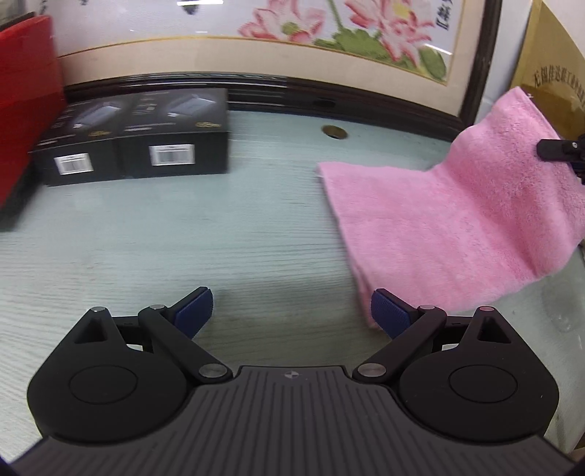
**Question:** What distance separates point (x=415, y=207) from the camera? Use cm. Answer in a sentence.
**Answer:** Looking through the camera, point (x=415, y=207) is about 24.7cm away.

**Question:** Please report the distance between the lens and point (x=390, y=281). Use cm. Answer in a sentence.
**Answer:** The distance between the lens and point (x=390, y=281) is 19.0cm.

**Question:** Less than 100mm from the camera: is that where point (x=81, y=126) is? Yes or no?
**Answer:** No

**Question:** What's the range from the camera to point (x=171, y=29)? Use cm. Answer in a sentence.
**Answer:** The z-distance from the camera to point (x=171, y=29) is 24.5cm.

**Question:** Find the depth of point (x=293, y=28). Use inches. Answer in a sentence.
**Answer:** Looking through the camera, point (x=293, y=28) is about 10.8in away.

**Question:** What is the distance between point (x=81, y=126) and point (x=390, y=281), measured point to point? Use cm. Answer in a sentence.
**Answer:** As the crow flies, point (x=81, y=126) to point (x=390, y=281) is 30.4cm.

